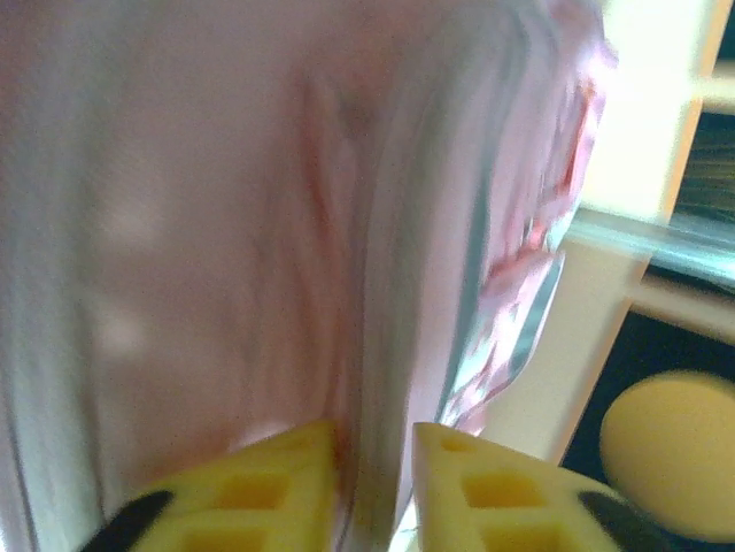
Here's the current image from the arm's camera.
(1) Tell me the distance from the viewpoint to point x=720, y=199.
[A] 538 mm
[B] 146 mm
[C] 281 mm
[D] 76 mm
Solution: A
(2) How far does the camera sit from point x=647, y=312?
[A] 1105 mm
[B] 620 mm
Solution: B
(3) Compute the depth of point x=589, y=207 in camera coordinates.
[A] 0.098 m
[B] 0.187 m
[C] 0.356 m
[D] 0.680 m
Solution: D
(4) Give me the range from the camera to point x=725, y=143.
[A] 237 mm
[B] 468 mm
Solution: B
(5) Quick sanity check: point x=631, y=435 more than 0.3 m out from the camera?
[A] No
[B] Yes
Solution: B
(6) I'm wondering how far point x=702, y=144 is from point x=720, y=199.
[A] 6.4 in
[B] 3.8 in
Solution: B
